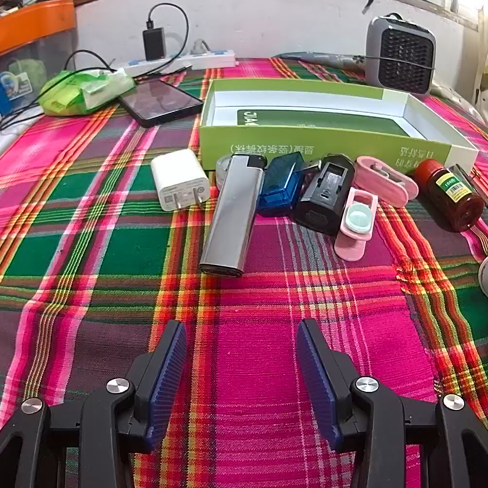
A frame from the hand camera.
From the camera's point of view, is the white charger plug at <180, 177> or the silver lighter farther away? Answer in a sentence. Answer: Between the silver lighter and the white charger plug at <180, 177>, the greater distance from the camera belongs to the white charger plug.
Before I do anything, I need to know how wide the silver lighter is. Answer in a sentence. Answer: Width-wise, the silver lighter comes in at 0.8 inches.
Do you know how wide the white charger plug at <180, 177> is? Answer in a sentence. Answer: The white charger plug at <180, 177> has a width of 1.2 inches.
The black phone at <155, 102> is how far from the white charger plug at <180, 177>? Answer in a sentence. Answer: The black phone at <155, 102> lies at a distance from the white charger plug at <180, 177> of about 7.9 inches.
